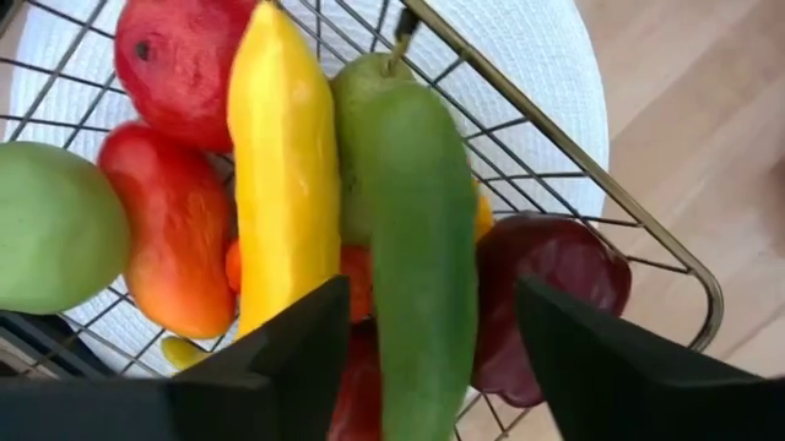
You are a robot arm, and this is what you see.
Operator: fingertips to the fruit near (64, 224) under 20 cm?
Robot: Yes.
